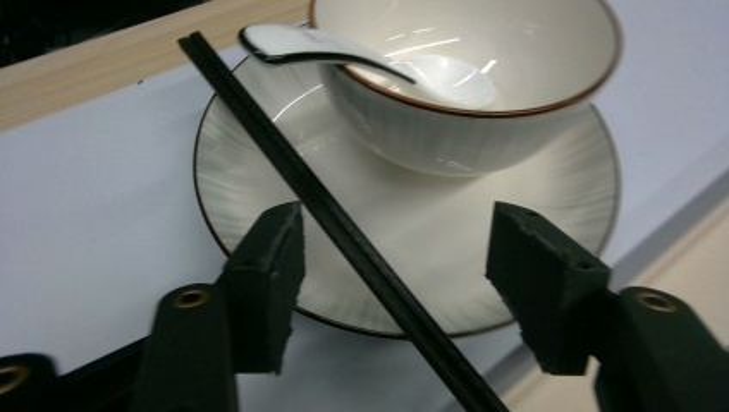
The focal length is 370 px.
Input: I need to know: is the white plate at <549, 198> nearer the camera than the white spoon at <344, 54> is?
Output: No.
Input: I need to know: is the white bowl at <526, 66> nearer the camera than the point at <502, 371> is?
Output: No.
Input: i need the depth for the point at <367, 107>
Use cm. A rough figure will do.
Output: 12cm.
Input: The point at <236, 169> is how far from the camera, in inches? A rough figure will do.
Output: 7in.
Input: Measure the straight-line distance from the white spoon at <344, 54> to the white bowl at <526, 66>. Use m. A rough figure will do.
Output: 0.10m.
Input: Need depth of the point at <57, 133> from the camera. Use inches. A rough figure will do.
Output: 8in.
